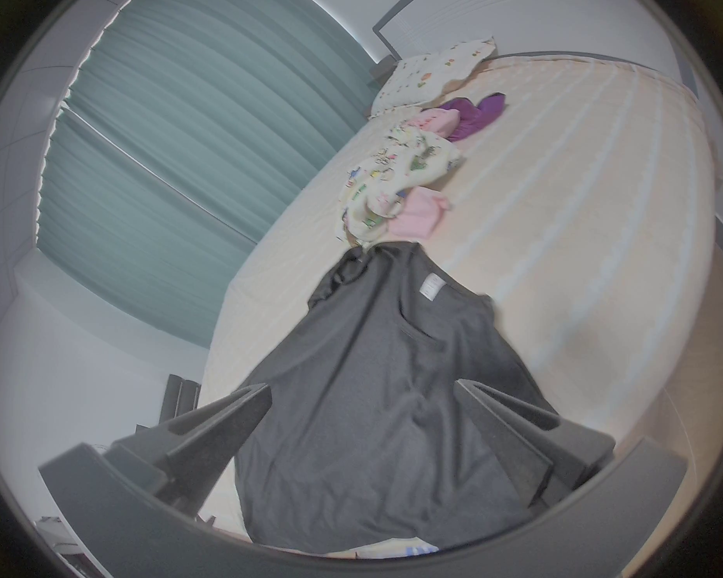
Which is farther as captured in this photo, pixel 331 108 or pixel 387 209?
pixel 331 108

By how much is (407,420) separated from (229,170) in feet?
5.691

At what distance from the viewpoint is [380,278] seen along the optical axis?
1.028ft

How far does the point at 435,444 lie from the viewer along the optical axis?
157 mm

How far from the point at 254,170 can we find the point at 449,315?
5.333ft

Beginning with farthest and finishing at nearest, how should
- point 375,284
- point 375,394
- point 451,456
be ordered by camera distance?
1. point 375,284
2. point 375,394
3. point 451,456

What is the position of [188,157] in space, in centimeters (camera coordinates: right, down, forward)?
(-123.9, -94.5, 98.7)

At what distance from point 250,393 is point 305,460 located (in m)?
0.262

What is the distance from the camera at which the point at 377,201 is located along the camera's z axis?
319mm

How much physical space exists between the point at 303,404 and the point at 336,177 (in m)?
0.814

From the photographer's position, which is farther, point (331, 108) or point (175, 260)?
point (175, 260)

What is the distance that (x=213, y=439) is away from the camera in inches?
1.84

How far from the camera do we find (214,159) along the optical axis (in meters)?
1.085

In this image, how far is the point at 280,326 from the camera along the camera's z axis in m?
0.474

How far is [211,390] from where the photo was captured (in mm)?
662

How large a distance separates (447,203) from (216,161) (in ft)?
5.348

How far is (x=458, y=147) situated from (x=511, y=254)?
30.4 cm

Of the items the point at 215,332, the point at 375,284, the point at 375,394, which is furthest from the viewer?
the point at 215,332

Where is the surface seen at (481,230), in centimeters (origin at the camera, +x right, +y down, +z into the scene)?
(16.3, -7.8, 24.3)

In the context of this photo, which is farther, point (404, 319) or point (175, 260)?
point (175, 260)

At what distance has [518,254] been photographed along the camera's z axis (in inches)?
7.73

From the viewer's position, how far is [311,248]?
573mm

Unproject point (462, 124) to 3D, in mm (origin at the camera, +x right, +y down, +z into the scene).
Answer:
(225, -364, 341)
